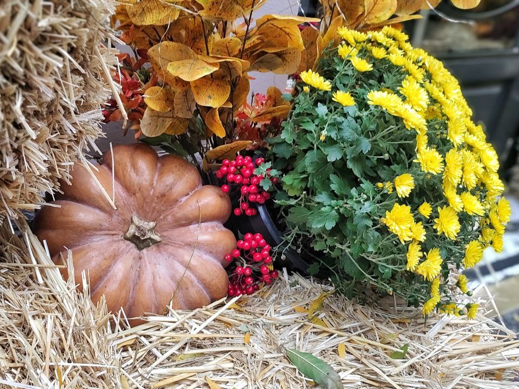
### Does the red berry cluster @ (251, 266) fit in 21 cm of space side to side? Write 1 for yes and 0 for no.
1

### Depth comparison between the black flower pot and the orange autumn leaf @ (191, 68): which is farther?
The black flower pot

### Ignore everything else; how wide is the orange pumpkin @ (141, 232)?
29.9 cm

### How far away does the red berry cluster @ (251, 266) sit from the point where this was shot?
98.6 cm

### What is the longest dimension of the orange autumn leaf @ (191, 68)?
7.7 cm

